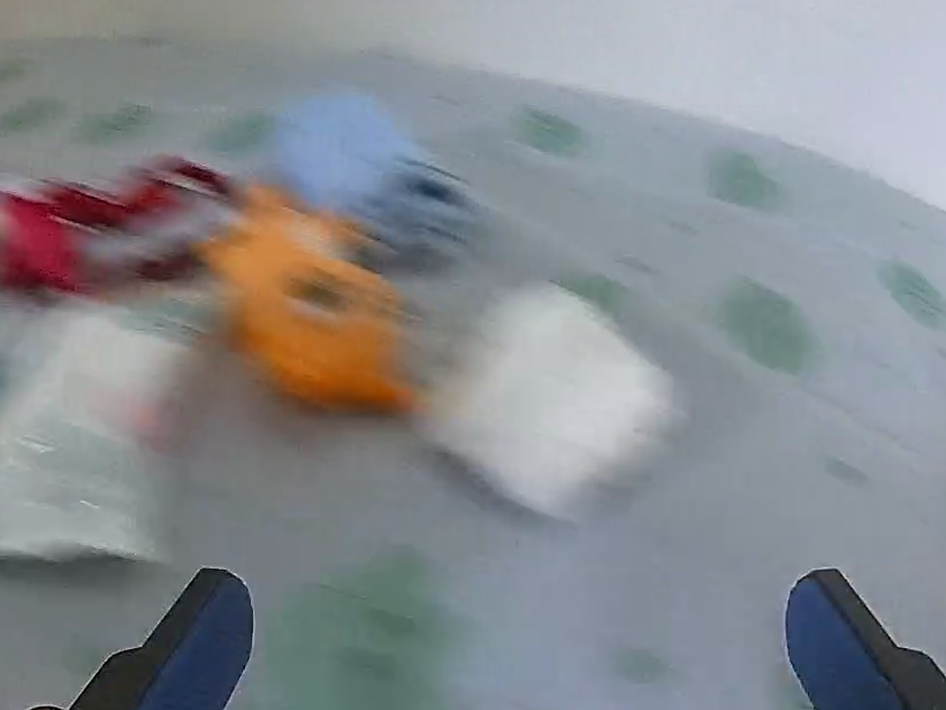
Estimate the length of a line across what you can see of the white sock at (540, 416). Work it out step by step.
True span ~ 6.4 cm
Opposite edges: (487, 487), (614, 322)
Apparent span = sqrt((614 - 487)**2 + (487 - 322)**2) = 208 px
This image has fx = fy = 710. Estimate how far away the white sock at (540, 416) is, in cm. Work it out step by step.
Depth = focal length * true span / apparent span = 710 * 6.4 / 208 = 21.8 cm
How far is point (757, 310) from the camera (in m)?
0.320
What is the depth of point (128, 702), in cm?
6.9
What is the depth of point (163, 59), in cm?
46.3
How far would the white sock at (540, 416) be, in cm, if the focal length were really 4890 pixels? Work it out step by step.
Depth = focal length * true span / apparent span = 4890 * 6.4 / 208 = 150.5 cm
